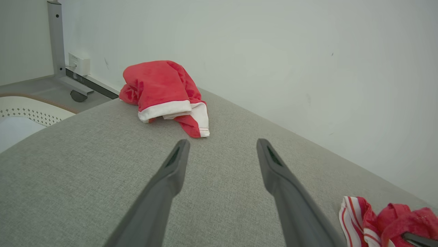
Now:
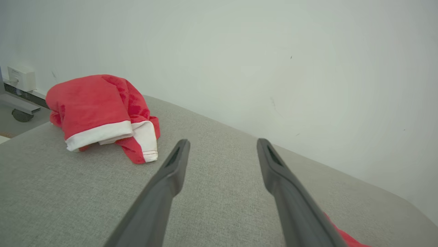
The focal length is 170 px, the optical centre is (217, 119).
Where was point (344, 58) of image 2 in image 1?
[390, 58]
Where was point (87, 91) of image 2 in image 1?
[156, 73]
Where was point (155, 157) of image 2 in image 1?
[208, 134]
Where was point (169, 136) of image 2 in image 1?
[215, 119]
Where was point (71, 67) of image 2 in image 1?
[122, 56]
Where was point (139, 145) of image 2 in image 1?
[196, 122]
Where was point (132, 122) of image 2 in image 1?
[190, 102]
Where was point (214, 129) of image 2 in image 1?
[253, 119]
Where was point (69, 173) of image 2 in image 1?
[142, 138]
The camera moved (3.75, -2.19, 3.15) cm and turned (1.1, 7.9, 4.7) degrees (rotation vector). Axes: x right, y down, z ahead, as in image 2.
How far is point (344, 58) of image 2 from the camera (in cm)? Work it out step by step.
Same point in image 1: (390, 58)
Lens distortion: too large to triangulate
Estimated depth ~ 55.4 cm
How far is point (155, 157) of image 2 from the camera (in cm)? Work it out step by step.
Same point in image 1: (208, 134)
Lens distortion: small
Without the rotation = (208, 134) rotated by (-1.1, -7.9, -4.7) degrees = (186, 139)
Disparity in x = 186 - 155 = 31 px
Pixels from centre = 186 - 217 = -31 px
Depth = (focal length * move right - pixels from centre * move ahead) / disparity = (170 * 3.75 - (-31) * 3.15) / 31 = (637.5 - (-97.65)) / 31 = 735.15 / 31 = 23.7 cm
